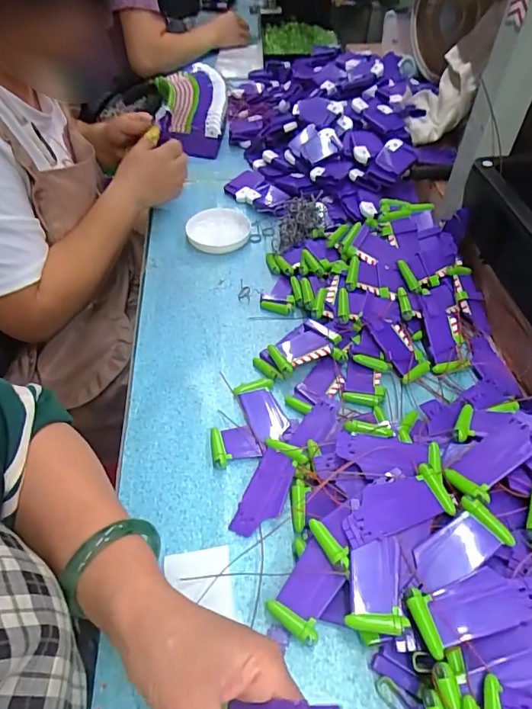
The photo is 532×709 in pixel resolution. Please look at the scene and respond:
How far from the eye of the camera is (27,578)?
25.9cm

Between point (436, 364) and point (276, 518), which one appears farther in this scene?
point (436, 364)

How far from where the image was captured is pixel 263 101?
2.969 ft

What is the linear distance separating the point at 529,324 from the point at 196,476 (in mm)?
364

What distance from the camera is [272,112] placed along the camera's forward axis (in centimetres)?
85.5

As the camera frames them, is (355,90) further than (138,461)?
Yes

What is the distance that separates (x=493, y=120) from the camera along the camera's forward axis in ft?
1.562

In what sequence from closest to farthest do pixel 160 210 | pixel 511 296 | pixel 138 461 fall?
pixel 138 461 < pixel 511 296 < pixel 160 210

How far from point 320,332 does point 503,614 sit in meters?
0.304

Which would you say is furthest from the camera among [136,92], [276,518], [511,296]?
[136,92]

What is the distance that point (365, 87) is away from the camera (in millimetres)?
819

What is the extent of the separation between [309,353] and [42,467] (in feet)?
0.913

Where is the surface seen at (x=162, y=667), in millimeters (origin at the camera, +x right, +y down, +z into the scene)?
(-54, 164, 239)

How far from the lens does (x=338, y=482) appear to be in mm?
389

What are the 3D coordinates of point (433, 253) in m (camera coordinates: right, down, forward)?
(0.204, -0.123, 0.555)

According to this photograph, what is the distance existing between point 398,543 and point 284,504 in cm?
10.3

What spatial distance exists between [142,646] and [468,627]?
21.3 cm

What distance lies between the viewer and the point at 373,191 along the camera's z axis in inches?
26.86

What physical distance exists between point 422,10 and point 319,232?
1.877 ft

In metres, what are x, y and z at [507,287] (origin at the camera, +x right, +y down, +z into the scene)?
(0.261, -0.073, 0.491)

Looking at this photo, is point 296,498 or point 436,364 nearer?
point 296,498

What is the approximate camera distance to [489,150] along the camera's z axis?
50.5 cm

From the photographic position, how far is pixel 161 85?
102.1 centimetres
